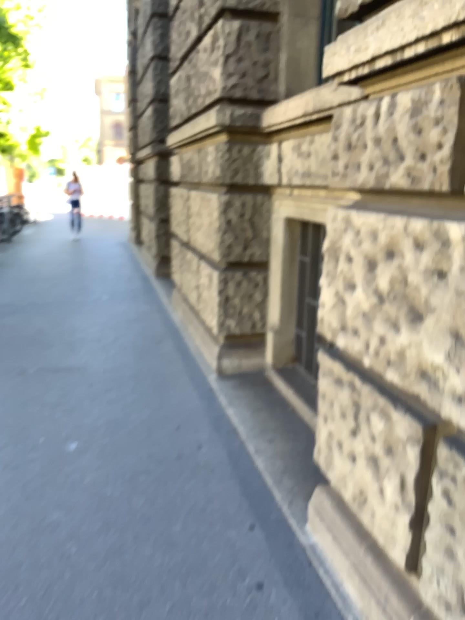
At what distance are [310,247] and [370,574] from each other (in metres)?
2.05

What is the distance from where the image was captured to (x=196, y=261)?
4.16 m

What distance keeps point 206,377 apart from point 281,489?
1.46 meters

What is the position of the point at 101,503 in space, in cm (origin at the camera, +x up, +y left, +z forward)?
(-84, 57, 227)

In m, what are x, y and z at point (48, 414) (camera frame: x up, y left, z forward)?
(-0.63, 1.10, 3.15)

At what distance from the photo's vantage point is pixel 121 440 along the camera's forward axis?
2818 mm

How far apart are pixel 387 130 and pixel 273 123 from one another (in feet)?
5.74

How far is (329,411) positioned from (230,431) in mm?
1214

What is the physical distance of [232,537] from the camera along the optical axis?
206 cm

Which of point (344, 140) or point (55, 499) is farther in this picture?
point (55, 499)

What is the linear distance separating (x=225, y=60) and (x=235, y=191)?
781 mm

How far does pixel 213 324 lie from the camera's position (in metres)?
3.74

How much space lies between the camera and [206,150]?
3797 mm

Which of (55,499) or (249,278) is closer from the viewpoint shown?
(55,499)

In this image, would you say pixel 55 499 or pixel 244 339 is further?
pixel 244 339

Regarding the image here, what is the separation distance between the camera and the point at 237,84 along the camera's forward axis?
10.6ft

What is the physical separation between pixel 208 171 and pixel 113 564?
2.70 m

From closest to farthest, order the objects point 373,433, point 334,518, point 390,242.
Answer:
point 390,242, point 373,433, point 334,518

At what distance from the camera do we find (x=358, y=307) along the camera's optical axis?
1.59 m

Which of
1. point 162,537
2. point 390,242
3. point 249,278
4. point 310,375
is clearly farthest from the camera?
point 249,278

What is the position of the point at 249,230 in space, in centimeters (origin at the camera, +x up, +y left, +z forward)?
(52, -11, 349)

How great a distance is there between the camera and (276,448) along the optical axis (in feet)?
8.84

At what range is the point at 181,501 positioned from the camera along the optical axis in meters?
2.29
